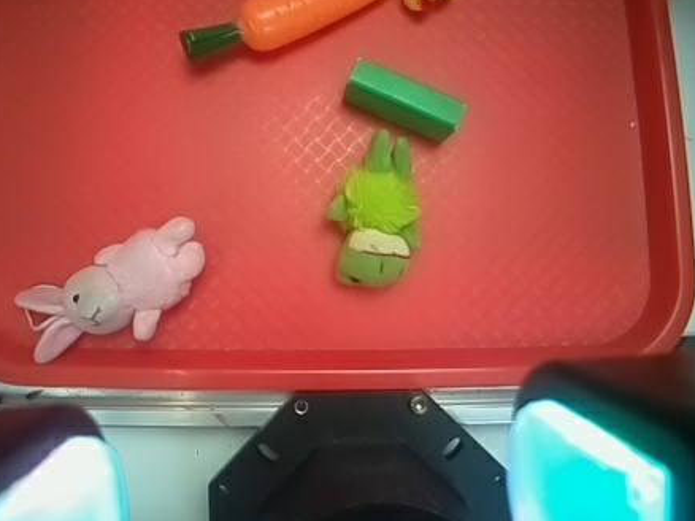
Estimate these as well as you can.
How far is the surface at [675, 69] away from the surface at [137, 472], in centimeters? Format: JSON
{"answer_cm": 37.8}
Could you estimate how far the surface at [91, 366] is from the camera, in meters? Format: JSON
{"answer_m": 0.255}
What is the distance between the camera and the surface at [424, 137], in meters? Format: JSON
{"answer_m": 0.292}
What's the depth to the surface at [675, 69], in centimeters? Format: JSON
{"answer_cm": 29.4}
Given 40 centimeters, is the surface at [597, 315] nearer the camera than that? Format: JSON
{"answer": true}
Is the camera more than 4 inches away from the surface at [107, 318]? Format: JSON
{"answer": true}
